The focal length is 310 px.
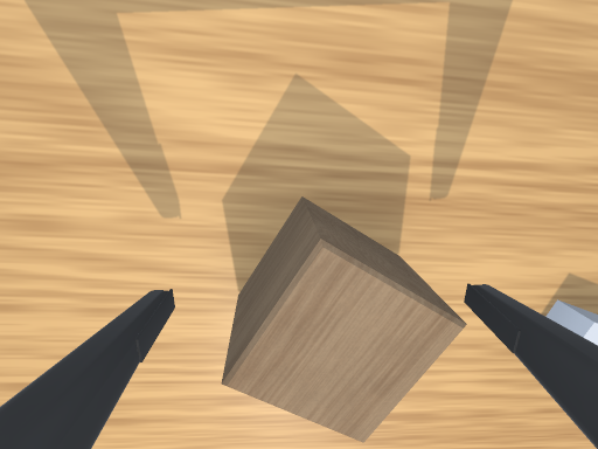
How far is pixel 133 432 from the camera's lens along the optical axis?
150 mm

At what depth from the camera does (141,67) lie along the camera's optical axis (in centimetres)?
10.3

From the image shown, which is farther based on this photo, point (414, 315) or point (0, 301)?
point (0, 301)

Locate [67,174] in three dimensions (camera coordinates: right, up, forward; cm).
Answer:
(-8.4, 1.8, 11.1)

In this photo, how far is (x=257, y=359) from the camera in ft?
0.271

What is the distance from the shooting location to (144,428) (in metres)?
0.150

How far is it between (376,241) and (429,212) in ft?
0.081

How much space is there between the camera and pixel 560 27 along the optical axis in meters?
0.111

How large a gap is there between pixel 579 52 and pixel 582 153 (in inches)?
1.52

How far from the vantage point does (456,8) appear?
0.106 m

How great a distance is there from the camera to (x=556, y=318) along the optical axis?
14.5cm

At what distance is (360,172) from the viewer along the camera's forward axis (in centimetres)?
12.0

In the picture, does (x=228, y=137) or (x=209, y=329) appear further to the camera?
(x=209, y=329)

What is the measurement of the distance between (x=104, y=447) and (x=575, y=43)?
0.265m

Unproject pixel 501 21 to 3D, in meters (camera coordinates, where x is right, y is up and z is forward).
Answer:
(0.071, 0.071, 0.108)

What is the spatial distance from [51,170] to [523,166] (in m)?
0.180

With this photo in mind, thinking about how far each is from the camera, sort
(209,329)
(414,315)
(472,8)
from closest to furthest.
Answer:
1. (414,315)
2. (472,8)
3. (209,329)

